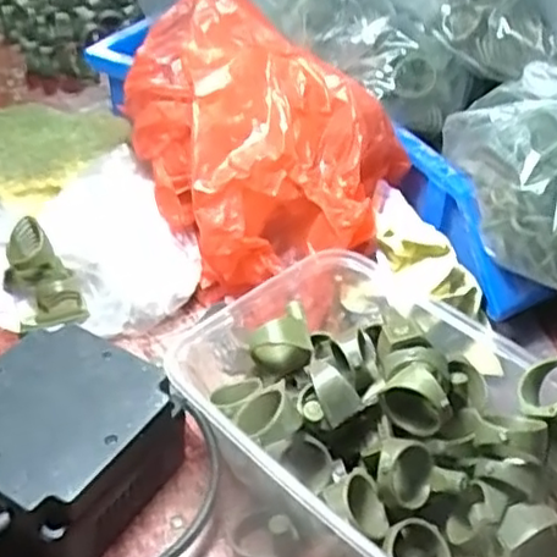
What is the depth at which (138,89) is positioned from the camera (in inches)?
15.58

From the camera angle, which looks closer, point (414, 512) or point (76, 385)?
point (414, 512)

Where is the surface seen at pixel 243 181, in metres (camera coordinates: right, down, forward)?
(-0.016, -0.046, 0.354)

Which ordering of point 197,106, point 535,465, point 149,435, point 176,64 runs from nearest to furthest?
point 535,465 → point 149,435 → point 197,106 → point 176,64

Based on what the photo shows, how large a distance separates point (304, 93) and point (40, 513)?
0.719ft

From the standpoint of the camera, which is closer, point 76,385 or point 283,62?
point 76,385

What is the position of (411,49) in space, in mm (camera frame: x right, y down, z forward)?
(70, -121, 399)

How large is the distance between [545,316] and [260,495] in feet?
0.576

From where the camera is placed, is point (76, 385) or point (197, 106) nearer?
point (76, 385)

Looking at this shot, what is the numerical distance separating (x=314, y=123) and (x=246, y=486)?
0.565 ft

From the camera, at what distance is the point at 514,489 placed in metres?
0.273

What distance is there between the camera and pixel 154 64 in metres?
0.395

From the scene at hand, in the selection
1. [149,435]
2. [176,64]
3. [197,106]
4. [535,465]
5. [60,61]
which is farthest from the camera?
[60,61]

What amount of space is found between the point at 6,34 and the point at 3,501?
516 millimetres

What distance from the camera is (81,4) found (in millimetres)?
687

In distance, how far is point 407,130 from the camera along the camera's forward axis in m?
0.407

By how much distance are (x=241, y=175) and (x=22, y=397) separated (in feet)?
0.450

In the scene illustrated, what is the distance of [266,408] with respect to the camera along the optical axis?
0.298 meters

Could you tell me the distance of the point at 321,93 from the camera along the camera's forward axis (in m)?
0.367

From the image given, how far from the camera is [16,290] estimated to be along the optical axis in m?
0.404

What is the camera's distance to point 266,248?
0.382 meters

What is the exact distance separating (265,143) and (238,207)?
3.3cm

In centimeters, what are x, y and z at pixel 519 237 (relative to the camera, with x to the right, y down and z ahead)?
(11.2, -1.9, 35.2)
